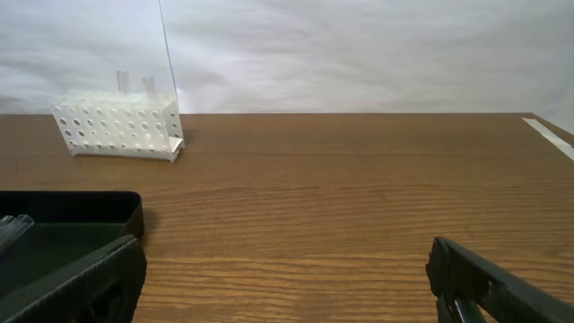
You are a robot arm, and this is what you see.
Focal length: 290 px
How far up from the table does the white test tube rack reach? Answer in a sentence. Its top is 0.091m up.
